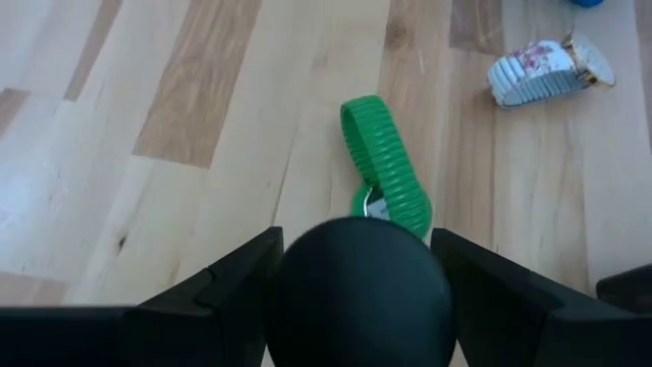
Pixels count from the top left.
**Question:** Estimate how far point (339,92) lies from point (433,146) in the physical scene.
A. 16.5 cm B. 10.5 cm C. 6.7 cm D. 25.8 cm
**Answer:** C. 6.7 cm

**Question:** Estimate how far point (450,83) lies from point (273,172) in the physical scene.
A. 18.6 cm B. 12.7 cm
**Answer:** B. 12.7 cm

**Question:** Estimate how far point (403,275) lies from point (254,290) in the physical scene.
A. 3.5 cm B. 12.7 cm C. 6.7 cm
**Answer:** A. 3.5 cm

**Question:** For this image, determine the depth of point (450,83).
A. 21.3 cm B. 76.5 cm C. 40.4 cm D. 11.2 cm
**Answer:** A. 21.3 cm

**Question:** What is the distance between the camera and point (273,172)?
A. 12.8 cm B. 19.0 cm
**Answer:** B. 19.0 cm

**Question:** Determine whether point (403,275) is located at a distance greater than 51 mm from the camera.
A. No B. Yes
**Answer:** B. Yes

